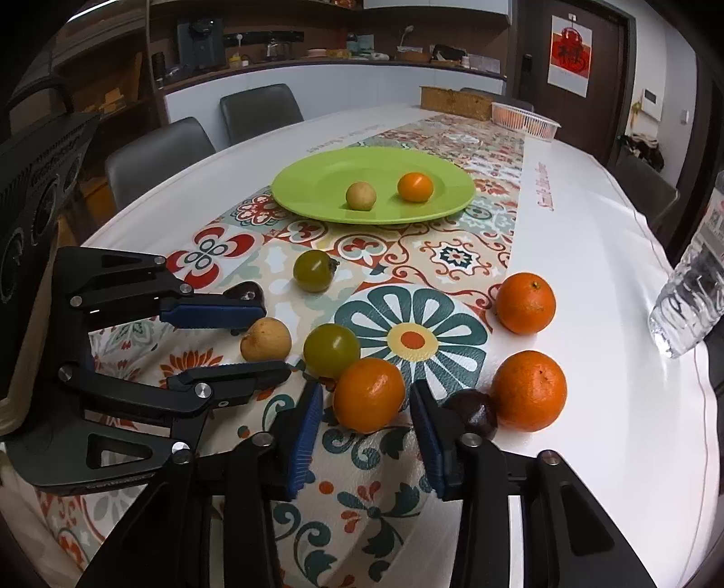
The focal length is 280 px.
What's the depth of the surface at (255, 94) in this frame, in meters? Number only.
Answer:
0.820
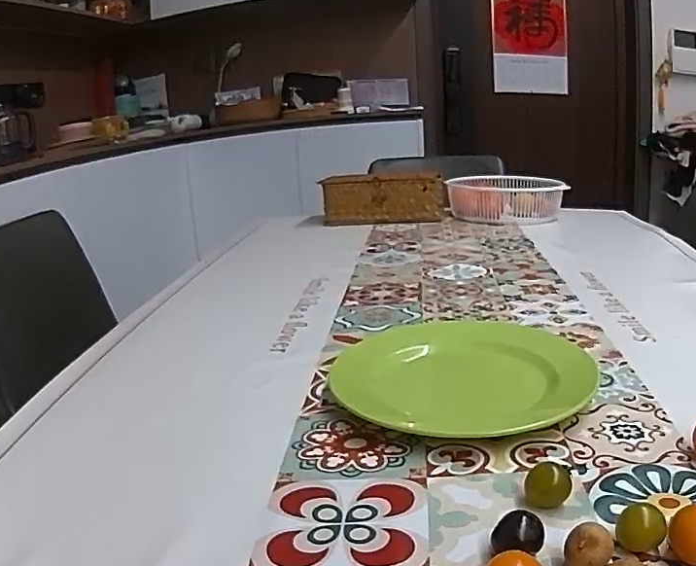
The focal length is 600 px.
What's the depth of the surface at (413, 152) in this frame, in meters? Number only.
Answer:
2.143
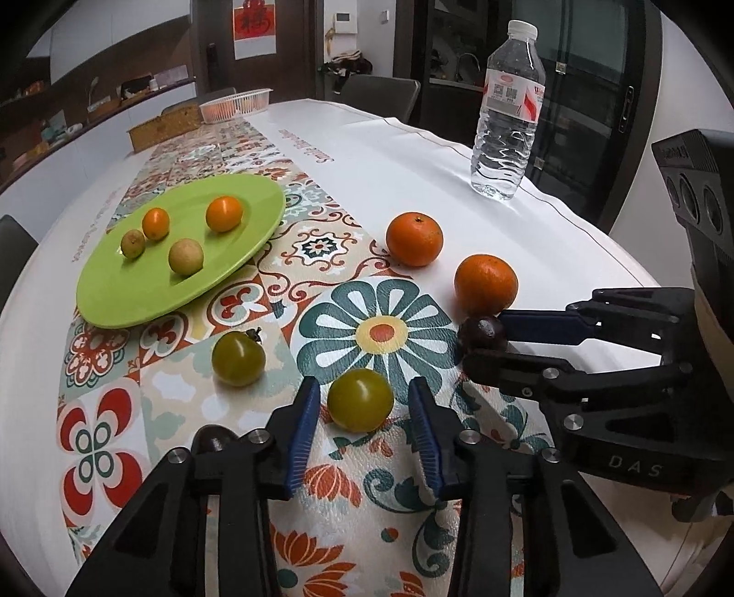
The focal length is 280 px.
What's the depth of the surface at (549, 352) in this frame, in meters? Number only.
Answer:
0.149
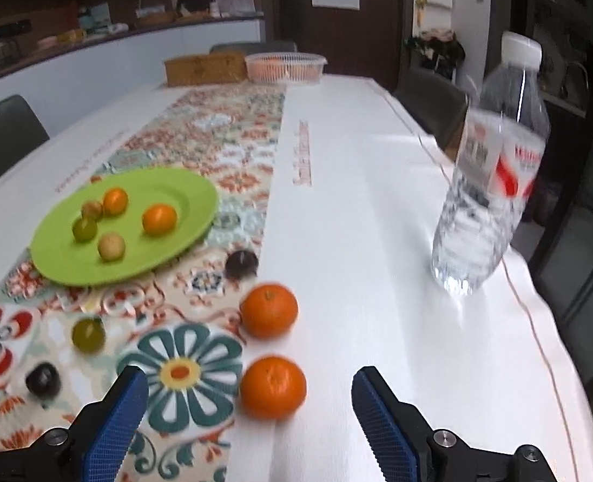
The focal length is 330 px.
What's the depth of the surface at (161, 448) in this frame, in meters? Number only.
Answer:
0.159
